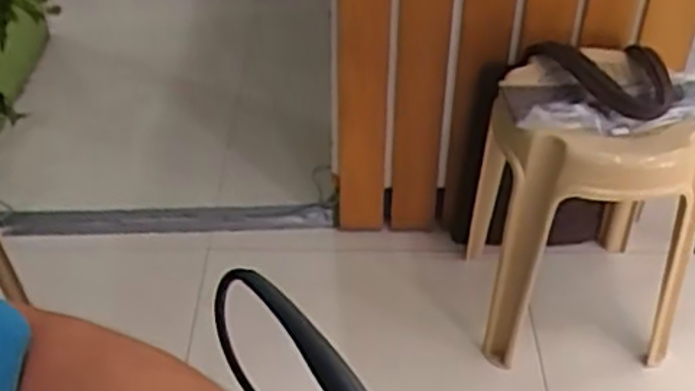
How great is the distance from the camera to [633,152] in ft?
3.806

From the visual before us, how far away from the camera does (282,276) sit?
1.789 meters

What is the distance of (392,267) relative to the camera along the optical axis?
1.666 meters

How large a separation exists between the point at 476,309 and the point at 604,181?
41.8 centimetres

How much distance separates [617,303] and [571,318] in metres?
0.100

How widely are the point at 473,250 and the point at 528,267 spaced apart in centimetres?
32.4

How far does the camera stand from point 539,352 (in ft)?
5.076

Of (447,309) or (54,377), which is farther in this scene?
(447,309)

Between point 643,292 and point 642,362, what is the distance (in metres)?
0.131

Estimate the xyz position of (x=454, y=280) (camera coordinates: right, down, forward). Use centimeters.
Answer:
(20.5, 16.3, 160.0)

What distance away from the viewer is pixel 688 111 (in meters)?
1.180

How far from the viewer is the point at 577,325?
1510mm

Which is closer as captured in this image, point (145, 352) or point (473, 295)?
point (145, 352)

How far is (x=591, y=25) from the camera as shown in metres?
1.278

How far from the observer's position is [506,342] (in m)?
1.415

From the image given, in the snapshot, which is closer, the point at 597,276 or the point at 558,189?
the point at 558,189

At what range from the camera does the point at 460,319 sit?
5.005 feet

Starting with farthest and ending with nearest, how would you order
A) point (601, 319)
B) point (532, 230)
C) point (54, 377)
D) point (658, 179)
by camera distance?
point (601, 319) → point (532, 230) → point (658, 179) → point (54, 377)

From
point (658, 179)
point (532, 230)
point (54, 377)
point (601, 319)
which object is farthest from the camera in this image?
point (601, 319)

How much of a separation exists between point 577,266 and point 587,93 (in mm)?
444

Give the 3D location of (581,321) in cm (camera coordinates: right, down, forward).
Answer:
(42.4, 22.8, 150.4)

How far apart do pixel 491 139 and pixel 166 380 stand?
98.7 centimetres

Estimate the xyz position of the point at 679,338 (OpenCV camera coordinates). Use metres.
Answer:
(0.597, 0.257, 1.481)
